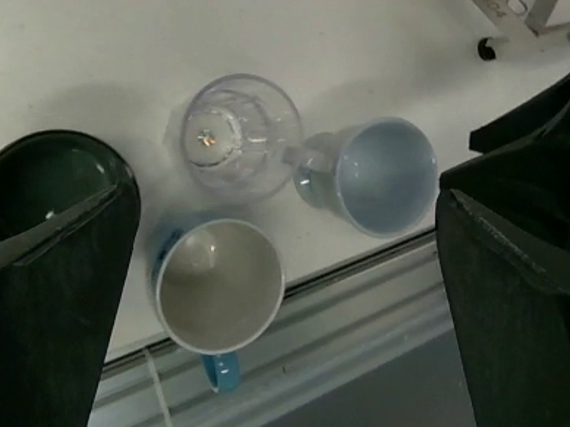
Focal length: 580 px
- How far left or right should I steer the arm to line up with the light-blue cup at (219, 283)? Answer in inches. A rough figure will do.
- left 2in
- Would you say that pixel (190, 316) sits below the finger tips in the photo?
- yes
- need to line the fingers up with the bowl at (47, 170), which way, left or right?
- left
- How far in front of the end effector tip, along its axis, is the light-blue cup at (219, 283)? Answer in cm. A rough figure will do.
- 9cm
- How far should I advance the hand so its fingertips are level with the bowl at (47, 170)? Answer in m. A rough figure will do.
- 0.14m
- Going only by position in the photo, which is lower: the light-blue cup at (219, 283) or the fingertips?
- the light-blue cup at (219, 283)
